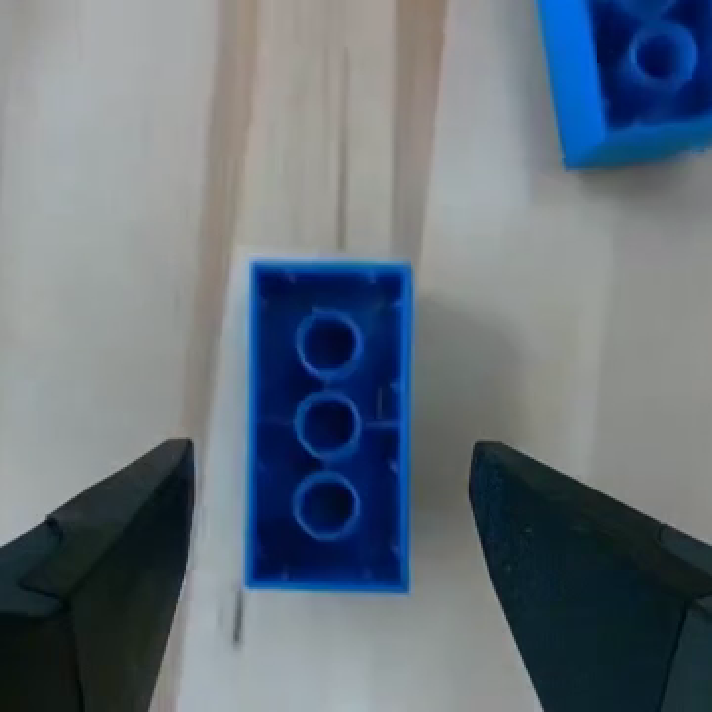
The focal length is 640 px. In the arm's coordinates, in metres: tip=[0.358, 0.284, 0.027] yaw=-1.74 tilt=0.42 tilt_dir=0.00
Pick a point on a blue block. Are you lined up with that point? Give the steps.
Blue block: at (329, 428)
Going straight down, the gripper lands at: (343, 464)
Error right in the picture ≈ -0.003 m
Error up in the picture ≈ 0.008 m
Picture right, in the arm's axes = (cos(yaw), sin(yaw)) = (cos(-1.74), sin(-1.74)) = (-0.168, -0.986)
Picture up, in the arm's axes = (-sin(yaw), cos(yaw)) = (0.986, -0.168)
Move = error right · picture right + error up · picture up = -0.003 · (-0.168, -0.986) + 0.008 · (0.986, -0.168) = (0.008, 0.002) m
New position = tip + move = (0.358, 0.284) + (0.008, 0.002) = (0.366, 0.286) m
Distance to move = √(0.008² + 0.002²) = 0.008 m
Lined up (within 0.02 m)? 0.008 < 0.02, so yes
